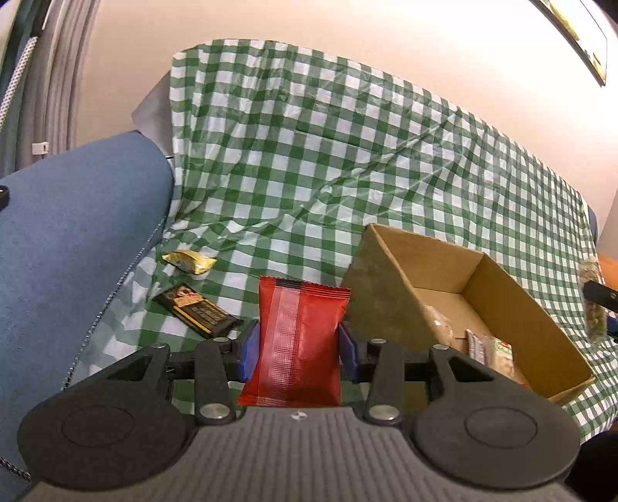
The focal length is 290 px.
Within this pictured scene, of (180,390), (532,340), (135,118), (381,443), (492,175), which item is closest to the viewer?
(381,443)

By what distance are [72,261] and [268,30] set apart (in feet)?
2.384

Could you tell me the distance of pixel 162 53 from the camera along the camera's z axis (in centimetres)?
58.6

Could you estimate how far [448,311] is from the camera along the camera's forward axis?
18.07 inches

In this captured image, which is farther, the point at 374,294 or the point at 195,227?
the point at 195,227

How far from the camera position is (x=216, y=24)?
56.0 cm

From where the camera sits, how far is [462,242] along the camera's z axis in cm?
63.9

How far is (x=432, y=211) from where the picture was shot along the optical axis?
2.115 feet

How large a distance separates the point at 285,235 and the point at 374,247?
209mm

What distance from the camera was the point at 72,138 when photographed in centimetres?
63.7

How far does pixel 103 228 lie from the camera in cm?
24.4

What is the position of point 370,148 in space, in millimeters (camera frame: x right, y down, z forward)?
(161, -252, 618)

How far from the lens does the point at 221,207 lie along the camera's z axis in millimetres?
573

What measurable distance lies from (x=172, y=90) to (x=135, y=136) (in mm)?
112

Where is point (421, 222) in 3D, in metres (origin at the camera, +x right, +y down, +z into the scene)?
(0.283, -0.084, 0.632)

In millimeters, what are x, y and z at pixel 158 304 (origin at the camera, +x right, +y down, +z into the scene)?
(-182, 60, 335)

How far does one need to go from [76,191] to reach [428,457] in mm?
330

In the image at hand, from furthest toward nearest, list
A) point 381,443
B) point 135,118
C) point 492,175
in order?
1. point 492,175
2. point 135,118
3. point 381,443

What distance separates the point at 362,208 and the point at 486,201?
39.6 centimetres

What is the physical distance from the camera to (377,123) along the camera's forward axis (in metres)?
0.604

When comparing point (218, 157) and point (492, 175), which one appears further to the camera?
point (492, 175)

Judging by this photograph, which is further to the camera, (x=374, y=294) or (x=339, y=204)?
(x=339, y=204)

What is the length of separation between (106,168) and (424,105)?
707mm
